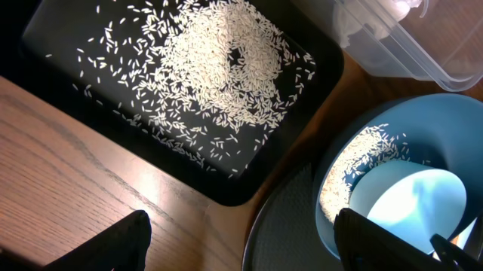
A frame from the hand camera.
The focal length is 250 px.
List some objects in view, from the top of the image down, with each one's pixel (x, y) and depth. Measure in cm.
- black tray: [50, 40], 23.1 cm
- clear plastic container: [441, 41], 27.9 cm
- blue bowl: [445, 130], 27.0 cm
- light blue cup: [415, 202], 27.8 cm
- dark gray round mat: [283, 235], 30.0 cm

